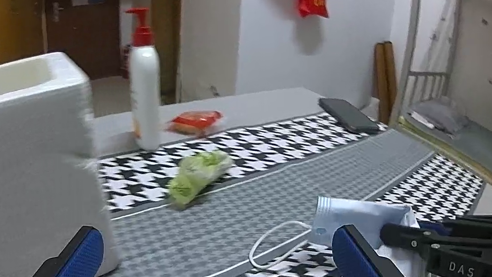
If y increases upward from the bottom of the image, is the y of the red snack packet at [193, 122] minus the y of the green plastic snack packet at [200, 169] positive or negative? Positive.
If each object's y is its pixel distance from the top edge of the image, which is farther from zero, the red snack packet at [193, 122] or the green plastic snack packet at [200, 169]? The green plastic snack packet.
